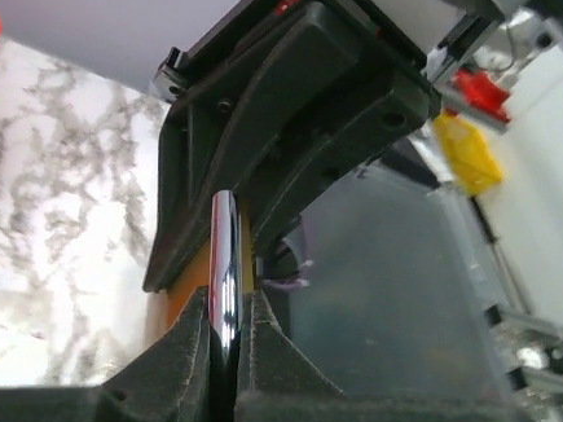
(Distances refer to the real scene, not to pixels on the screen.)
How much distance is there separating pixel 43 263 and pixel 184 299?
0.35 m

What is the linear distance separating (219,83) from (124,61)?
622 millimetres

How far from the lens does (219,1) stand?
0.71 metres

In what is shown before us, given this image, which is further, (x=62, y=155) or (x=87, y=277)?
(x=62, y=155)

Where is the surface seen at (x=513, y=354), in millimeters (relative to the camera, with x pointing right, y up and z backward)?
(361, -224, -796)

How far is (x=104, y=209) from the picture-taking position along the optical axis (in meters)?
0.57

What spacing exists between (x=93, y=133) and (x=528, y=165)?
262.3 cm

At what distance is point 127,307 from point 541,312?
241.0 cm

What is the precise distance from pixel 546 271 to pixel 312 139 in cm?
263.1

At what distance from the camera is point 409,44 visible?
180 mm

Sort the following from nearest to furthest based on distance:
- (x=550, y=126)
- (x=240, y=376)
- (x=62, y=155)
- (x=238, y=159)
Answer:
1. (x=240, y=376)
2. (x=238, y=159)
3. (x=62, y=155)
4. (x=550, y=126)

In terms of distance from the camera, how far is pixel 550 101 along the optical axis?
274.3cm

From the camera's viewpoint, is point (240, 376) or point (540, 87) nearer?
point (240, 376)

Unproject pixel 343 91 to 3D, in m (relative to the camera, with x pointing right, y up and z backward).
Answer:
(0.022, 0.042, -0.182)

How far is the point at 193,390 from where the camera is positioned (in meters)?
0.08

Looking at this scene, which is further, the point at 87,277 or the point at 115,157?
the point at 115,157

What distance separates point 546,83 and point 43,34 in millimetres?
2758

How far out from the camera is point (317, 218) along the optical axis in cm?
76.1

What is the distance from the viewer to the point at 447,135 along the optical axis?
2967mm

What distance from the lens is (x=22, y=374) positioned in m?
0.41

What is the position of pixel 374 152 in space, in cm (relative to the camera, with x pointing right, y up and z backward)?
(3.4, 2.2, -19.1)

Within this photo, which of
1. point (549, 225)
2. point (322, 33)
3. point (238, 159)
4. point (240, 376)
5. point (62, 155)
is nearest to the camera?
point (240, 376)

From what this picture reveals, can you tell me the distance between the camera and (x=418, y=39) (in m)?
0.18
